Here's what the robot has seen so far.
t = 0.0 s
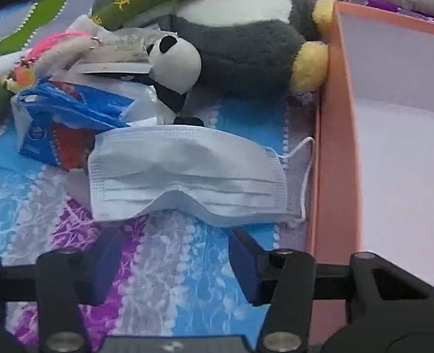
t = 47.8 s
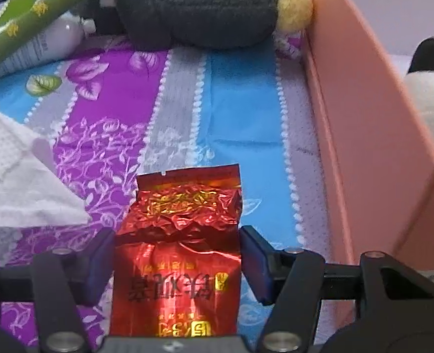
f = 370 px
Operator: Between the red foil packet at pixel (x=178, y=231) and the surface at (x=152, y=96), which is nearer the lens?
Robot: the red foil packet at pixel (x=178, y=231)
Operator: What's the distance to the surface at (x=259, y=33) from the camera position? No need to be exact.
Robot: approximately 334 mm
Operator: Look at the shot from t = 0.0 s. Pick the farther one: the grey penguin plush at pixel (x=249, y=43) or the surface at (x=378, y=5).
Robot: the surface at (x=378, y=5)
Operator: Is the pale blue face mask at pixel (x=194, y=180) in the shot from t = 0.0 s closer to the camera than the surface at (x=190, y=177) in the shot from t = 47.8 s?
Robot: no
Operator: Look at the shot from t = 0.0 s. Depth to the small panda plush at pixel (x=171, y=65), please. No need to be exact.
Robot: approximately 325 mm
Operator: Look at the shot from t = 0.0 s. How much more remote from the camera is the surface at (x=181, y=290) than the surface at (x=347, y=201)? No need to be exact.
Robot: approximately 61 mm
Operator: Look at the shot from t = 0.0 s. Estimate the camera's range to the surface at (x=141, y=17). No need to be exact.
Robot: approximately 376 mm
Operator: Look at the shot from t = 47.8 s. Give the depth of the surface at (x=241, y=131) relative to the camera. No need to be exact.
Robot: approximately 295 mm
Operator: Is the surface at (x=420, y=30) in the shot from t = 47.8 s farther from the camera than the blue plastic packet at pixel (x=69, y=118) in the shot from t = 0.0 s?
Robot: yes
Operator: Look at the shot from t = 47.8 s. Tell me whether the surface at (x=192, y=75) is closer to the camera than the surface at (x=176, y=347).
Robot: no
